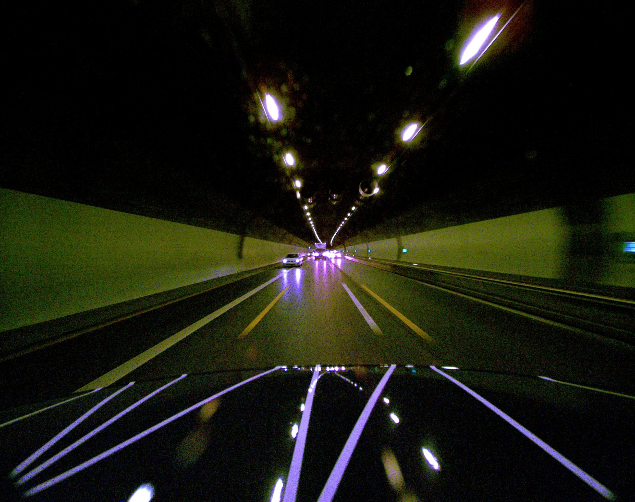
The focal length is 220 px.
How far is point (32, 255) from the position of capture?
17.2 ft

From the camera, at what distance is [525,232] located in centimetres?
1096

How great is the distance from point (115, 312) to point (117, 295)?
34.8 inches

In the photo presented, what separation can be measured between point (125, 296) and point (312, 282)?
302 inches

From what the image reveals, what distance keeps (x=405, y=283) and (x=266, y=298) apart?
18.6ft

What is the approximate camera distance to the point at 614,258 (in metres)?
7.61

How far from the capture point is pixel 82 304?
20.2 feet

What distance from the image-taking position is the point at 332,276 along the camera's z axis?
13156mm

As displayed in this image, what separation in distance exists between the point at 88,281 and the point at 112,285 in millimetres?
718

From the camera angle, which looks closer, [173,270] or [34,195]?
[34,195]

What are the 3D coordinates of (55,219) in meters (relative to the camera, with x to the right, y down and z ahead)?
(-6.60, -0.84, 5.59)

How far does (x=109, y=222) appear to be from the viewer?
22.9 feet

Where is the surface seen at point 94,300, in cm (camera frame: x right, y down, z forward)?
(-653, 137, 650)

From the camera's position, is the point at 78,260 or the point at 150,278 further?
the point at 150,278

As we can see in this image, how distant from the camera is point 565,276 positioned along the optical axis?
865 cm

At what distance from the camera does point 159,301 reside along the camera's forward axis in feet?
25.9

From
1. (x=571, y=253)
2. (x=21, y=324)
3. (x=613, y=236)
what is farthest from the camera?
(x=571, y=253)

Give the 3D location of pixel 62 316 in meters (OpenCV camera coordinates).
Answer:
(-6.49, 1.58, 5.65)

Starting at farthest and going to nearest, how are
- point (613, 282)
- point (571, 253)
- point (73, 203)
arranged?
1. point (571, 253)
2. point (613, 282)
3. point (73, 203)

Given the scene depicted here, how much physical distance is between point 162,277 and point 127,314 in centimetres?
338

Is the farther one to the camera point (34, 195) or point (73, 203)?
point (73, 203)

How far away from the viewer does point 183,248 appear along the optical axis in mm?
10991

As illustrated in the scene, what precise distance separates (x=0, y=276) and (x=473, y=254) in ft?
64.4
